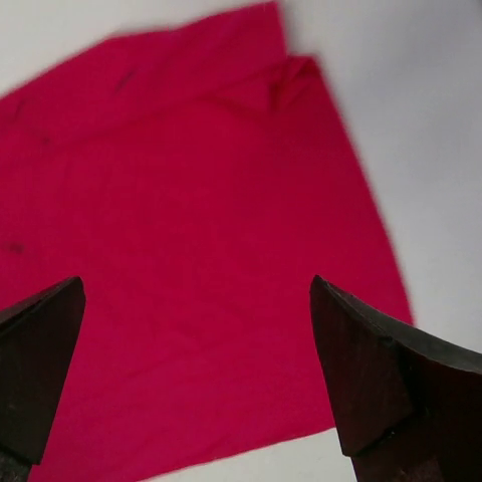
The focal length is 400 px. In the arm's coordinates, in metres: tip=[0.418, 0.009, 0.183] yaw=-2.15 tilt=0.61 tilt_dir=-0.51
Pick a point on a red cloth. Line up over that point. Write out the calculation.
Red cloth: pixel (175, 168)
Where the gripper would land: (216, 207)
Error right in the picture: about -0.032 m
Error up in the picture: about 0.031 m
Picture right, in the arm's axes = (cos(yaw), sin(yaw)) = (cos(-2.15), sin(-2.15)) = (-0.547, -0.837)
Picture up, in the arm's axes = (-sin(yaw), cos(yaw)) = (0.837, -0.547)
Move = error right * picture right + error up * picture up = -0.032 * (-0.547, -0.837) + 0.031 * (0.837, -0.547) = (0.043, 0.010) m
Goal = tip + move = (0.418, 0.009) + (0.043, 0.010) = (0.461, 0.019) m
Distance to move = sqrt(0.043^2 + 0.010^2) = 0.044 m
Lined up to begin with (within 0.02 m)? 0.044 >= 0.02, so no
